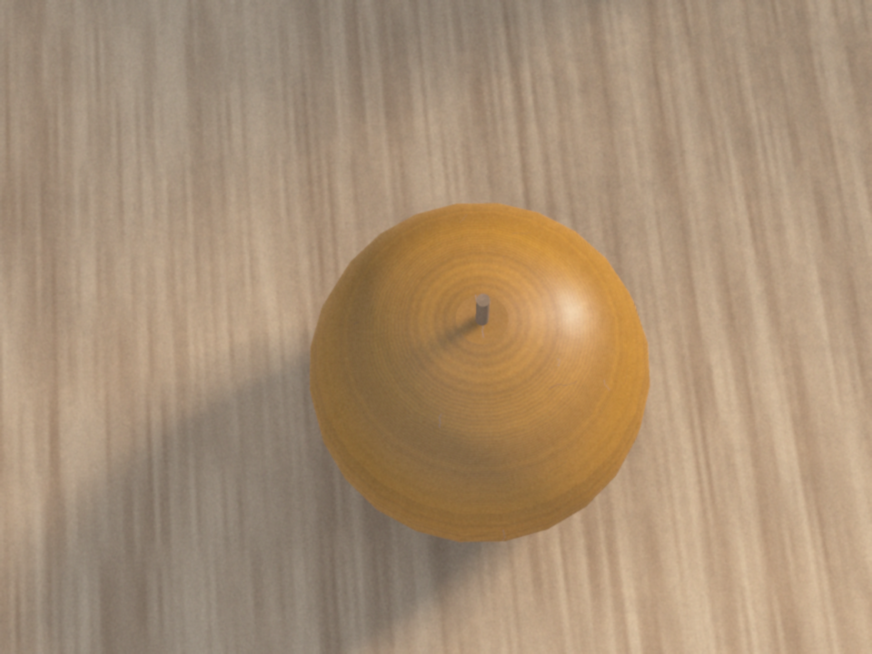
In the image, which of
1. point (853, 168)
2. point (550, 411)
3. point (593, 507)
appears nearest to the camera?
point (550, 411)

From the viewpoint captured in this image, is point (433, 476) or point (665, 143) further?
point (665, 143)

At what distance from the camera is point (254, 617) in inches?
15.07

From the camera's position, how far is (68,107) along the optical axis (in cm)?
42.4

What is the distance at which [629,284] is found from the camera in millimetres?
408

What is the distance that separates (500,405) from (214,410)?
8.8 cm

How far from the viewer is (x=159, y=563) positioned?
0.387 meters

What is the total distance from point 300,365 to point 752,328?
0.102m

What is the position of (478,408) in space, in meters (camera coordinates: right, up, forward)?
(0.008, -0.015, 0.335)

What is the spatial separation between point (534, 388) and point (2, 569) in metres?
0.129

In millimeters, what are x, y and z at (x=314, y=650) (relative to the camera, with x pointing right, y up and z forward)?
(-26, -68, 380)

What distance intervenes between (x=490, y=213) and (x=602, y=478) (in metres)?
0.056

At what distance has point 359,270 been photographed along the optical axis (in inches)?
13.92

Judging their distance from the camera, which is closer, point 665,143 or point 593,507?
point 593,507

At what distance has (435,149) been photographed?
420mm

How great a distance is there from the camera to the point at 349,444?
1.144ft

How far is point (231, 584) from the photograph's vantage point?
0.385 m

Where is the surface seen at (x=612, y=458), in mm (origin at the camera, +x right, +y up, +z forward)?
(34, -26, 352)

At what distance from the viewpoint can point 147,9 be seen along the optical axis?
43.2 centimetres

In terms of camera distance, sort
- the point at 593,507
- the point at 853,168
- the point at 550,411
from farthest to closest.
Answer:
1. the point at 853,168
2. the point at 593,507
3. the point at 550,411

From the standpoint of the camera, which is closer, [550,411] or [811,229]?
[550,411]

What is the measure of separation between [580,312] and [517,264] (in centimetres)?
1.5

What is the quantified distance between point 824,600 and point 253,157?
0.533 ft
